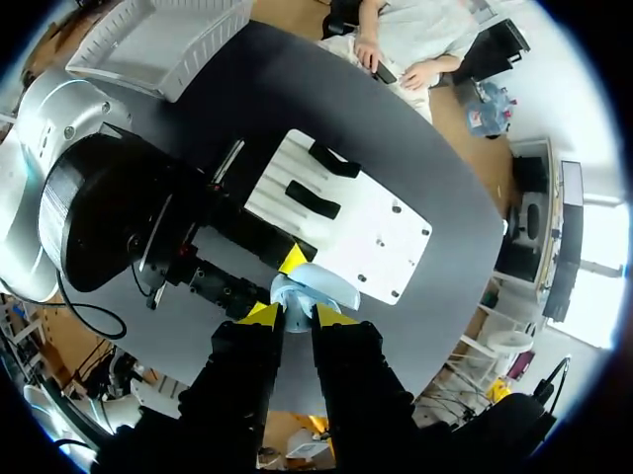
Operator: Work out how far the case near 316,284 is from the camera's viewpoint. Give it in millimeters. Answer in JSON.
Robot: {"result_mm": 117}
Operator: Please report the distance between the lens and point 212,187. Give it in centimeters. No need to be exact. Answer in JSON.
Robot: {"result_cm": 11}
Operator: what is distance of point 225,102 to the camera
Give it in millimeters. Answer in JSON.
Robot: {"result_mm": 244}
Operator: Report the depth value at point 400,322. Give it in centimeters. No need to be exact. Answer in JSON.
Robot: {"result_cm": 35}
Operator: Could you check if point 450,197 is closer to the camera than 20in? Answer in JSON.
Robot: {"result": true}
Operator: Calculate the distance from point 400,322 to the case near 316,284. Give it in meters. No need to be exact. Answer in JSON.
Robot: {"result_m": 0.33}
